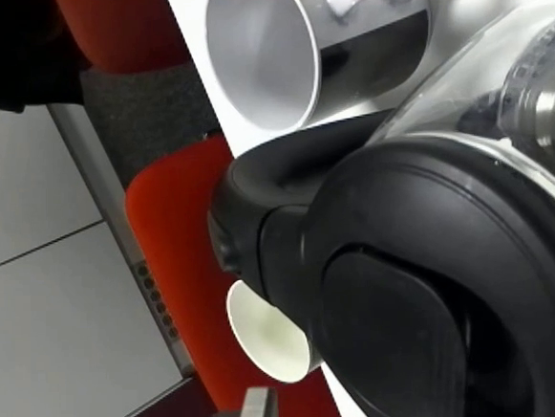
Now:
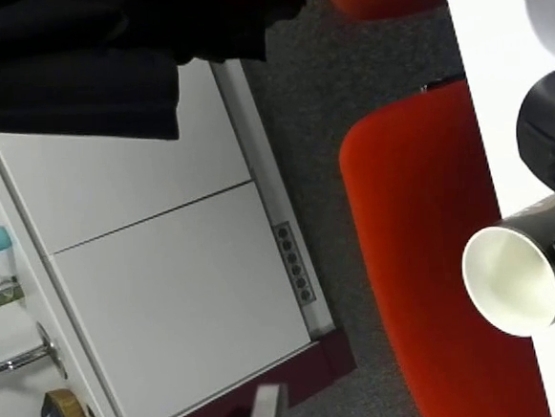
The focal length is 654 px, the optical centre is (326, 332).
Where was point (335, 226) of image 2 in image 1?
hidden
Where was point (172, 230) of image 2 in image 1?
[18, 279]
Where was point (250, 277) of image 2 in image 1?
[111, 320]
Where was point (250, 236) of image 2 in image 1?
[107, 277]
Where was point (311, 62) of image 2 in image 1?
[150, 99]
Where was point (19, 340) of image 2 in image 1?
out of view
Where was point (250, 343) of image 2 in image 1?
[117, 388]
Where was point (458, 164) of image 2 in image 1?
hidden
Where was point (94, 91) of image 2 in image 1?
out of view
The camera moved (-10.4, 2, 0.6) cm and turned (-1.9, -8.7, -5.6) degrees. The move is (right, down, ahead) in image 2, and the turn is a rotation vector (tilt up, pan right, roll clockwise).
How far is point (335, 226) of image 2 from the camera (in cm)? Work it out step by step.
Match in image 1: hidden, so can't triangulate
Estimated depth ≈ 211.1 cm
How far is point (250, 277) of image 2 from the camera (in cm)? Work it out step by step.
Match in image 1: (111, 320)
Lens distortion: small
With the camera's turn undone = (111, 320) rotated by (1.9, 8.7, 5.6) degrees = (219, 284)
Shift in x = 219 - 250 = -31 px
Pixels from centre = 219 - 326 = -107 px
Depth = (focal length * move right - pixels from centre * move ahead) / shift = (654 * (-10.4) - (-107) * 0.6) / (-31) = (-6801.6 - (-64.2)) / (-31) = -6737.4 / (-31) = 217.3 cm
